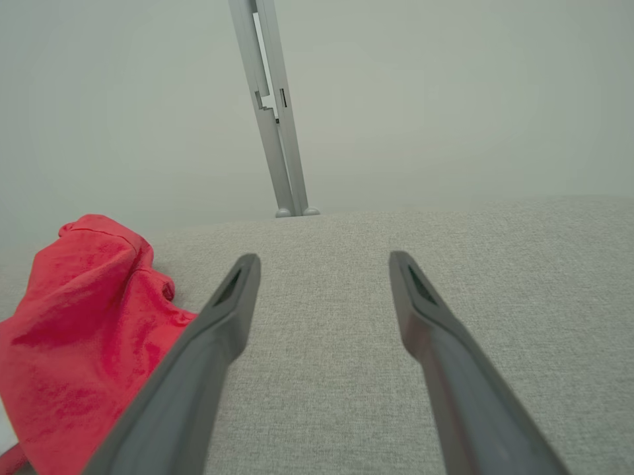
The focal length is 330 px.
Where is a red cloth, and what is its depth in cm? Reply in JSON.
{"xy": [72, 353], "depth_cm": 21.6}
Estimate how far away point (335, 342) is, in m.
0.245
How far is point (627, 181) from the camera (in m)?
0.626
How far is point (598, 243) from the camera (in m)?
0.303
